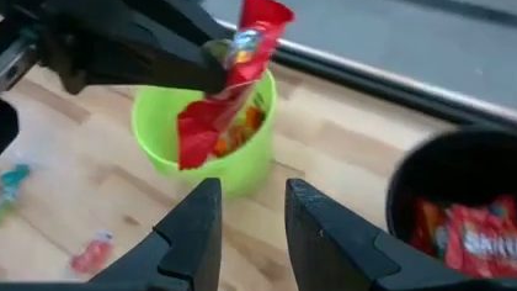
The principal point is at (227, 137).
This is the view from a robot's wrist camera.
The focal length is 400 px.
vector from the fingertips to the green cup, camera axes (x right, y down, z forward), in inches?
(0.2, 0.5, 10.7)

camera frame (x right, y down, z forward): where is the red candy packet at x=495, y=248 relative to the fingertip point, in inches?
(8.2, 2.9, 8.3)

